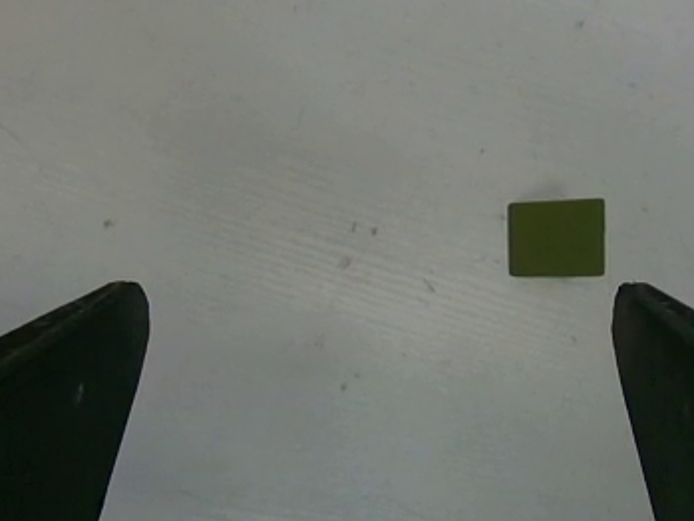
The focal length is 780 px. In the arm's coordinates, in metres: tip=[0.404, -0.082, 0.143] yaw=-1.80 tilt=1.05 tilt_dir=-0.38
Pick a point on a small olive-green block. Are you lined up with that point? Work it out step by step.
Small olive-green block: pixel (553, 233)
Where the gripper would land if lowered straight down: (290, 347)
Offset right in the image ≈ 0.097 m
Offset up in the image ≈ 0.042 m
Image right, in the arm's axes = (cos(yaw), sin(yaw)) = (cos(-1.80), sin(-1.80)) = (-0.227, -0.974)
Image up, in the arm's axes = (-sin(yaw), cos(yaw)) = (0.974, -0.227)
Move = offset right × image right + offset up × image up = 0.097 × (-0.227, -0.974) + 0.042 × (0.974, -0.227) = (0.019, -0.104) m
Target = tip + move = (0.404, -0.082) + (0.019, -0.104) = (0.423, -0.186) m
Distance to move = √(0.019² + (-0.104)²) = 0.106 m
Lined up (within 0.02 m)? 0.106 ≥ 0.02, so no
